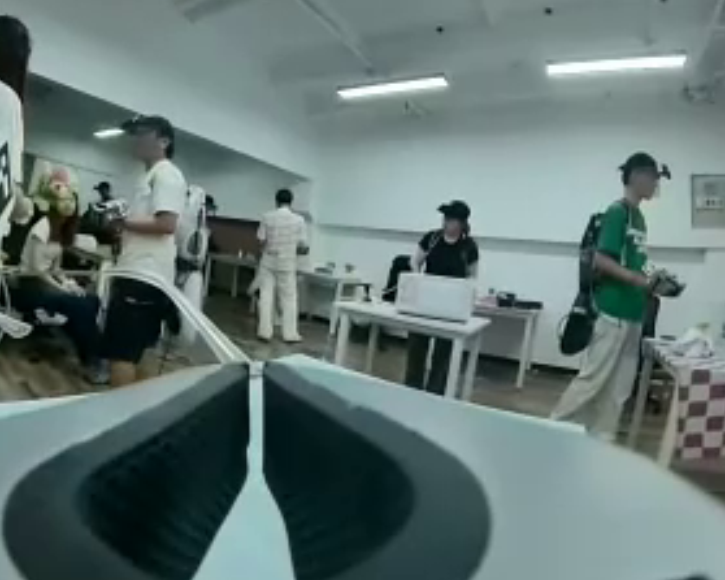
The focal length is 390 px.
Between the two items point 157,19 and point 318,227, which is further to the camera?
point 318,227

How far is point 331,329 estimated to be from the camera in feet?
17.571

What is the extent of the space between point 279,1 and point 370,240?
3.483 m

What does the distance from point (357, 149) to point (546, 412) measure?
414.2 cm

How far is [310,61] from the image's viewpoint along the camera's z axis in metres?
4.466

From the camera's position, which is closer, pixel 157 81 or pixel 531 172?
pixel 157 81

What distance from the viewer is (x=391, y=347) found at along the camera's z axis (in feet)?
15.394

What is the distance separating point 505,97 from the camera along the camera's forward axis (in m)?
4.330

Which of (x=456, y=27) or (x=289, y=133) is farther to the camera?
(x=289, y=133)

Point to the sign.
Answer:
[710,196]

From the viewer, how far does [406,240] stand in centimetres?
549.9

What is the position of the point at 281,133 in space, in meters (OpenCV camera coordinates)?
(-1.103, -2.212, 5.253)

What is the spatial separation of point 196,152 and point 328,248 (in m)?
2.574

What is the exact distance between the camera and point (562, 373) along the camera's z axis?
4.477 metres

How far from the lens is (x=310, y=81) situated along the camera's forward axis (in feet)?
15.167

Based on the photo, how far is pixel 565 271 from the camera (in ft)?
14.417

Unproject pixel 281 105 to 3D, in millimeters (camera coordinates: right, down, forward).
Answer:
(-1073, -2595, 5083)

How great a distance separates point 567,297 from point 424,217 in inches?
77.03
